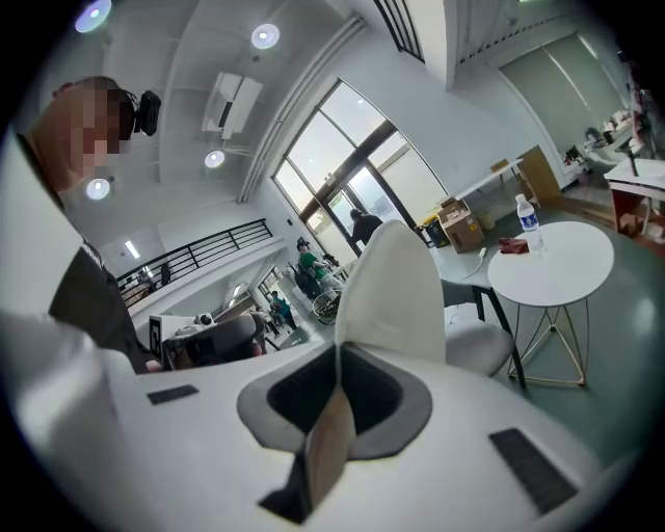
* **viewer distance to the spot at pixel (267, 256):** 450 centimeters
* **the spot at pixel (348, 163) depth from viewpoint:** 317 centimeters
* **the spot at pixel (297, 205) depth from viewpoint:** 439 centimeters
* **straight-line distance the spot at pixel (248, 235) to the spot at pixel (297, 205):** 176 centimeters
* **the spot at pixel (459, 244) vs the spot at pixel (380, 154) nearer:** the spot at pixel (459, 244)
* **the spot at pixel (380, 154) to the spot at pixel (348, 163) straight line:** 74 centimeters
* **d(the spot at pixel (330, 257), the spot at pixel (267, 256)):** 197 centimeters
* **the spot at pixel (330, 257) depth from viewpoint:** 411 centimeters
